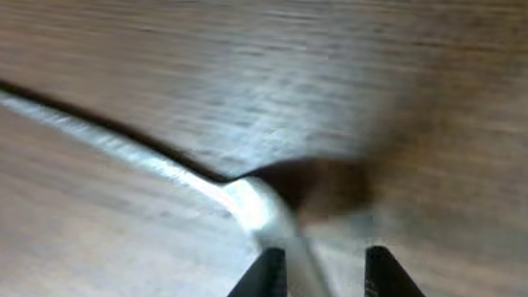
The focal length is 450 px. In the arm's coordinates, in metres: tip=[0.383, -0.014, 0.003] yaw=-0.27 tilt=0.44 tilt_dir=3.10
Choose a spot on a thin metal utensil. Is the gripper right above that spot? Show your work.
Thin metal utensil: at (247, 194)
Spot straight below the gripper: (346, 233)
Gap right in the image ≈ -0.026 m
Gap up in the image ≈ 0.003 m
Image right, in the arm's axes = (cos(yaw), sin(yaw)) = (cos(-0.27), sin(-0.27)) = (0.964, -0.267)
Image up, in the arm's axes = (-sin(yaw), cos(yaw)) = (0.267, 0.964)
Move = gap right × image right + gap up × image up = -0.026 × (0.964, -0.267) + 0.003 × (0.267, 0.964) = (-0.024, 0.010) m
Target = tip + move = (0.383, -0.014) + (-0.024, 0.010) = (0.359, -0.004) m
Length of the move = √((-0.024)² + 0.010²) = 0.026 m
Lined up (within 0.02 m)? 0.026 ≥ 0.02, so no
